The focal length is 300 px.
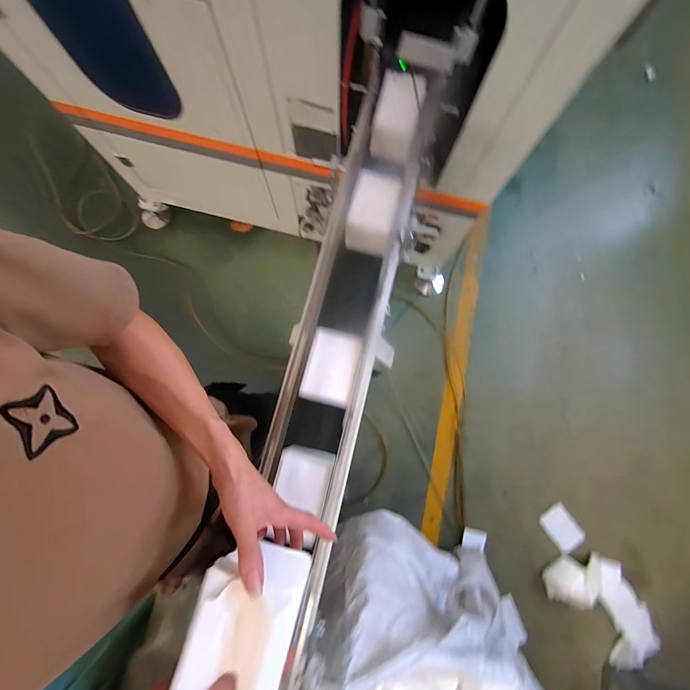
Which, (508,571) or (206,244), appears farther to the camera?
(206,244)

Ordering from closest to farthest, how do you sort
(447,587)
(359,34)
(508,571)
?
(359,34)
(447,587)
(508,571)

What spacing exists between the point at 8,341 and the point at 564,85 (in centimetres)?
96.4

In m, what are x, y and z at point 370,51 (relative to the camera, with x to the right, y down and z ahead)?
(0.054, -0.625, 0.644)

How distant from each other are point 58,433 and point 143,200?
1.595m

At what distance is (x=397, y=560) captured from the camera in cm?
84.9

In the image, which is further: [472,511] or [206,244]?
[206,244]

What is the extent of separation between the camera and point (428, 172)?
35.84 inches

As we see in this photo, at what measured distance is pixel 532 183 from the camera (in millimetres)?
1550

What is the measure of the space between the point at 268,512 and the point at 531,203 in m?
1.825

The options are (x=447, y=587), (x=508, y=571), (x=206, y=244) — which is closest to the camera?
(x=447, y=587)

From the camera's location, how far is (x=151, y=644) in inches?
22.95

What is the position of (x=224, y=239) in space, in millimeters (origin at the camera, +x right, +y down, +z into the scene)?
(-625, -550, 1568)

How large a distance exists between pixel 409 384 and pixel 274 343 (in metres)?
0.674

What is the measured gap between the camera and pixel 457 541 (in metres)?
1.276

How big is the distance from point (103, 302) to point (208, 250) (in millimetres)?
1472

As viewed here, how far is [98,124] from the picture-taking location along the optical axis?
1050 millimetres

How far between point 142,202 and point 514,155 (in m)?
1.543

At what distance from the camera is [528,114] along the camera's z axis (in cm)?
68.7

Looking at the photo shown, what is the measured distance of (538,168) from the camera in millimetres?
1580

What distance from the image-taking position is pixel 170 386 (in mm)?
354

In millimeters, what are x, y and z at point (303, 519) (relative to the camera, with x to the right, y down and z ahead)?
(-51, 216, 374)

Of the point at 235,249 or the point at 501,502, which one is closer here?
the point at 501,502
